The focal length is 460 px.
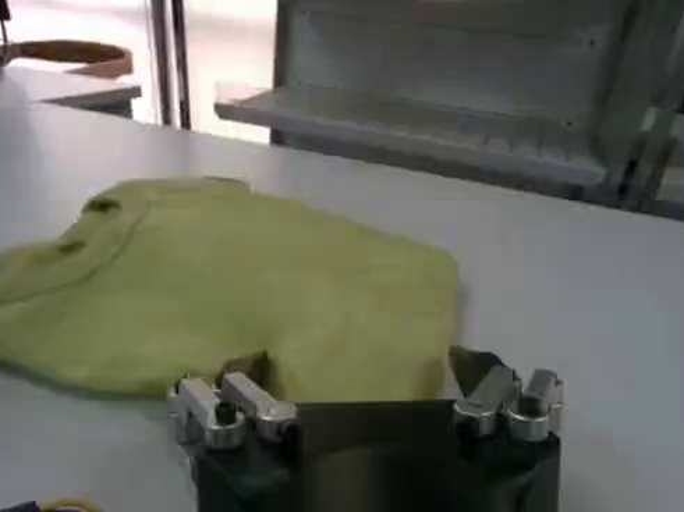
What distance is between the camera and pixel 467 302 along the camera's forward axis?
1.028 ft

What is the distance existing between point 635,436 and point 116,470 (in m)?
0.236

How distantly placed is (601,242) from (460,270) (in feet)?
0.548

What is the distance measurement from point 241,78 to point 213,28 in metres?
0.204

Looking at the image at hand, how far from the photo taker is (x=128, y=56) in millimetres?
1778

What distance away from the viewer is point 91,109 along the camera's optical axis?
86.2 centimetres

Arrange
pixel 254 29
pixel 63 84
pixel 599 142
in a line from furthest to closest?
1. pixel 254 29
2. pixel 599 142
3. pixel 63 84

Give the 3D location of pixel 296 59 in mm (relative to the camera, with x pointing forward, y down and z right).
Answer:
(1410, -597, -139)

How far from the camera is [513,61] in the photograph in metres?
1.203

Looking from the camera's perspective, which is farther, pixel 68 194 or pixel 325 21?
pixel 325 21

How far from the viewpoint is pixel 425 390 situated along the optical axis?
22.8 cm

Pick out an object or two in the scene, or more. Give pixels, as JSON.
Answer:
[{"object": "T-shirt", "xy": [220, 287]}]

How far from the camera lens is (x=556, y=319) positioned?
30.4 cm

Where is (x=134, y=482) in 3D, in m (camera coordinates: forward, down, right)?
(0.179, 0.089, -0.081)

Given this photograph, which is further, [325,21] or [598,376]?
[325,21]

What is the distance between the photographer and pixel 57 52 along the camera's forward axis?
1.947 meters

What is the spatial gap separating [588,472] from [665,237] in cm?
34.9

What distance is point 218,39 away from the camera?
1.765 metres
